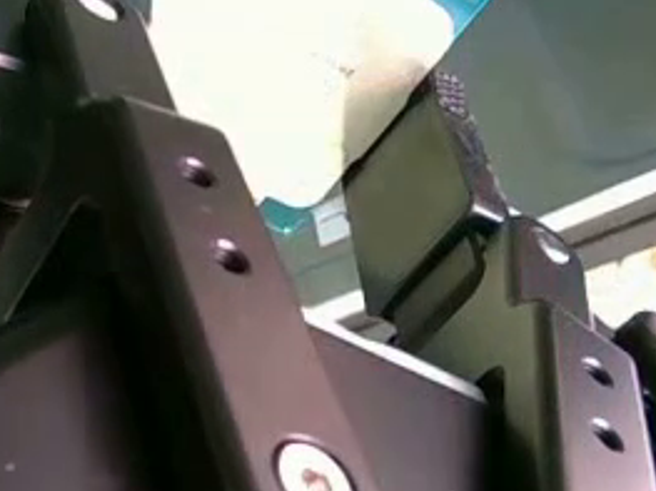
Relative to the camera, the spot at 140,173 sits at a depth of 8 centimetres.
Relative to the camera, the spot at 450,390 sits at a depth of 9 centimetres.
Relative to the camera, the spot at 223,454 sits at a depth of 6 centimetres.
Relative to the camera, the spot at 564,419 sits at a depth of 9 centimetres.
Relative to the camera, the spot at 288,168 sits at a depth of 14 centimetres.
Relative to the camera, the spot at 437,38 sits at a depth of 14 centimetres.
